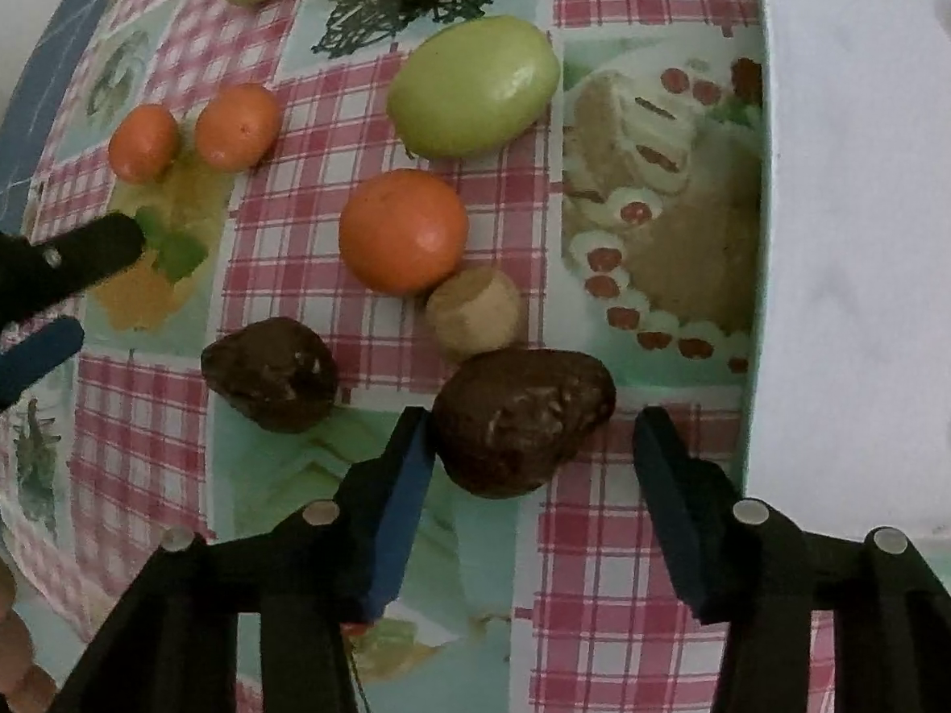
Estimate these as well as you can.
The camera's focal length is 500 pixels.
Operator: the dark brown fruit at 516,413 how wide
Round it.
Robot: 0.04 m
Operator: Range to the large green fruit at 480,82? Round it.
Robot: 0.12 m
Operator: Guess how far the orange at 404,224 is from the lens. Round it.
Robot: 0.12 m
